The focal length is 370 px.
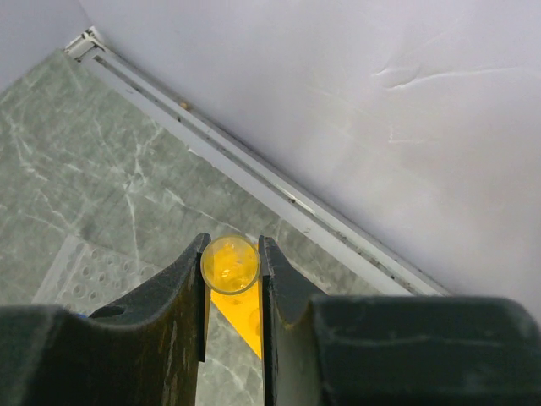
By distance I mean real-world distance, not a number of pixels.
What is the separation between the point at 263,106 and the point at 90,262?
0.249 metres

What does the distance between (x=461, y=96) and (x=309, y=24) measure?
0.108 m

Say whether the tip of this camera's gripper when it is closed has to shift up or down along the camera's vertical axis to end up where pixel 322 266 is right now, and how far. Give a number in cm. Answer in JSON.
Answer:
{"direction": "down", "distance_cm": 4.9}

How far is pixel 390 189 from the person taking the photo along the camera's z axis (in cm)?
34.0

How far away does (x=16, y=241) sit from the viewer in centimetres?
39.8

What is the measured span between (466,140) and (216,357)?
0.928ft

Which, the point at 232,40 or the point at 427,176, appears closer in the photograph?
the point at 427,176

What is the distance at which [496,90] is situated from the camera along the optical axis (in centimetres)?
20.1

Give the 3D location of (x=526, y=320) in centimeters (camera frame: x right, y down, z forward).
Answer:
(2.4, 1.1, 3.5)

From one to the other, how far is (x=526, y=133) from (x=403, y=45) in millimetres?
84

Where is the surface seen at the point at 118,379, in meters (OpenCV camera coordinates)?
(-0.022, 0.026, 0.053)

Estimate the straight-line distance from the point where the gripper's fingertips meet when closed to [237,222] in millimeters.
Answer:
258

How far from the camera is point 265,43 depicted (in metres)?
0.295

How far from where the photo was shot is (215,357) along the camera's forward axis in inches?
13.89

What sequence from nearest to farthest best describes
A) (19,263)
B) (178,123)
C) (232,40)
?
(232,40) → (19,263) → (178,123)

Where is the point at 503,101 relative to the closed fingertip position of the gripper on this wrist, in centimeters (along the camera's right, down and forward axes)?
(13.9, -7.3, 5.4)

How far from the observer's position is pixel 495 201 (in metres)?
0.265

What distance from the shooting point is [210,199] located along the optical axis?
41.6 centimetres

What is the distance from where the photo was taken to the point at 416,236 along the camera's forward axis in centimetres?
37.0

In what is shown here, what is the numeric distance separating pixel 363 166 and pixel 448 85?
12.8cm

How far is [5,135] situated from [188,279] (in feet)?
1.600

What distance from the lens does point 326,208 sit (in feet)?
1.395

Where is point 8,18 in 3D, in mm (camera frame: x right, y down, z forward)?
(-327, -231, 435)

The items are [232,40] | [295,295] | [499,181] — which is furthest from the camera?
[232,40]

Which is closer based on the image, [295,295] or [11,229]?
[295,295]

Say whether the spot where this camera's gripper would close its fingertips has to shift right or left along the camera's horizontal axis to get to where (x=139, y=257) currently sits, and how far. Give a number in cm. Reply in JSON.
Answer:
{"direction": "left", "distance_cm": 12.8}
